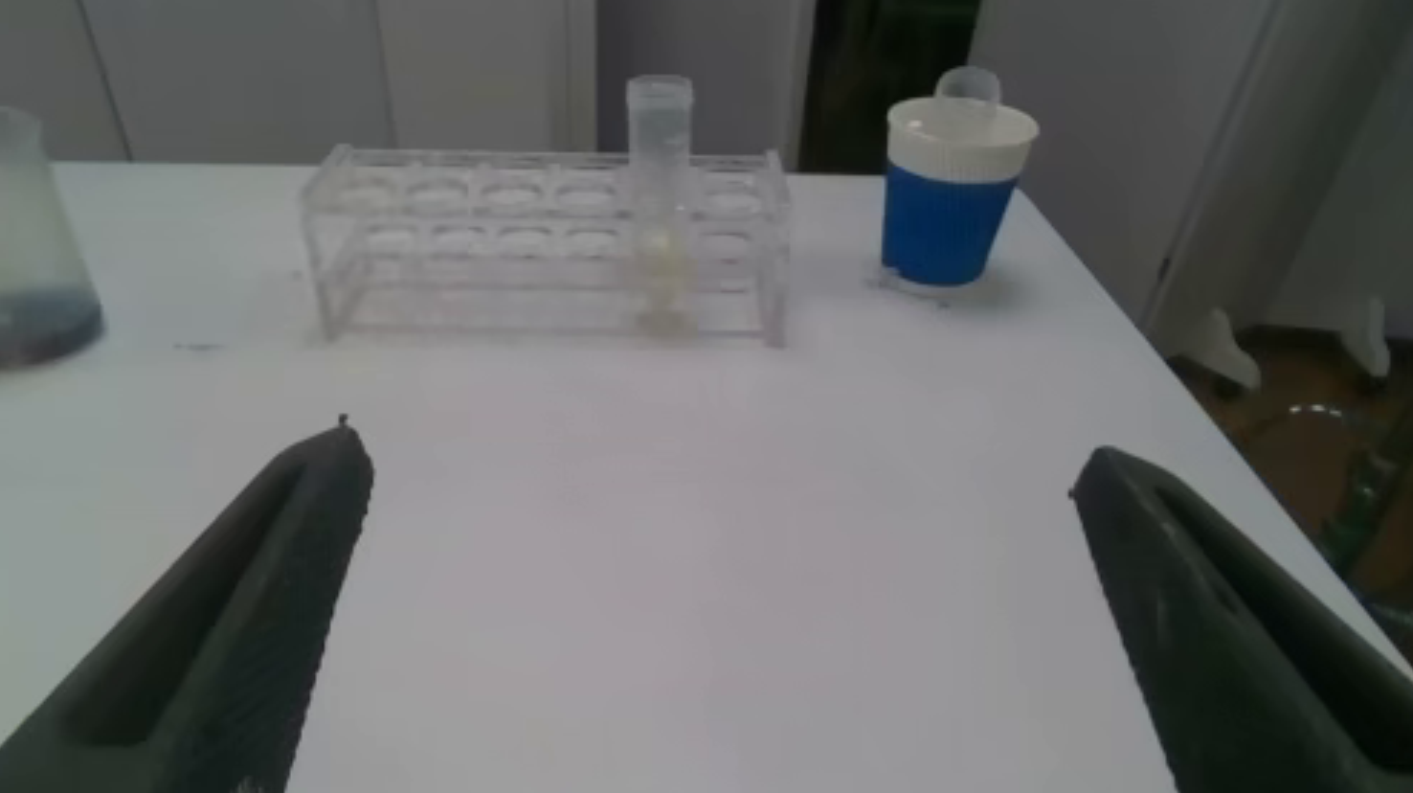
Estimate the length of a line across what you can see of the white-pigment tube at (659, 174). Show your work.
Real size ≈ 12.4 cm
Opposite edges: (658, 75), (663, 334)
Size in the image = √((663 − 658)² + (334 − 75)²) = 259 px
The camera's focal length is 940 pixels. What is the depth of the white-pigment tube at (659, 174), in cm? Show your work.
Distance from the camera = focal length × real size / size in the image = 940 × 12.4 / 259 = 45.0 cm
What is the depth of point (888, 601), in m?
0.342
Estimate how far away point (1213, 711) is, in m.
0.092
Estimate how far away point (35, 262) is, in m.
0.438
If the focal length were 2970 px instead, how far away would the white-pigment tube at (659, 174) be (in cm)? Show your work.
Distance from the camera = focal length × real size / size in the image = 2970 × 12.4 / 259 = 142.2 cm
